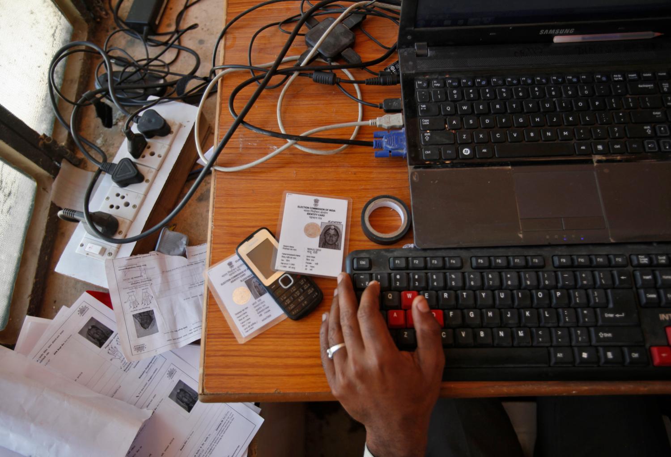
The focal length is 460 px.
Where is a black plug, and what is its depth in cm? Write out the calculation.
Location: (95, 218)
Edge pixels: (58, 212), (118, 227)
Span in pixels = √((118 − 58)² + (227 − 212)²) = 62 px
Physical span ≈ 7.5 cm
Depth = focal length × physical span / span in pixels = 460 × 7.5 / 62 = 55.6 cm
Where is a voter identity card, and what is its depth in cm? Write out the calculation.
Location: (313, 234)
Edge pixels: (304, 274), (322, 195)
Span in pixels = √((322 − 304)² + (274 − 195)²) = 81 px
Physical span ≈ 7.9 cm
Depth = focal length × physical span / span in pixels = 460 × 7.9 / 81 = 44.9 cm
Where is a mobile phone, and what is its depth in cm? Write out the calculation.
Location: (278, 281)
Edge pixels: (245, 238), (309, 311)
Span in pixels = √((309 − 245)² + (311 − 238)²) = 97 px
Physical span ≈ 9.1 cm
Depth = focal length × physical span / span in pixels = 460 × 9.1 / 97 = 43.2 cm
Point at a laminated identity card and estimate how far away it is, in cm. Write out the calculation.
Location: (243, 298)
Edge pixels: (218, 263), (264, 331)
Span in pixels = √((264 − 218)² + (331 − 263)²) = 82 px
Physical span ≈ 7.8 cm
Depth = focal length × physical span / span in pixels = 460 × 7.8 / 82 = 43.8 cm
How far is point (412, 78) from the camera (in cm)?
45.1
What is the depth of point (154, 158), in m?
0.590
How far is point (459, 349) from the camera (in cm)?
38.0
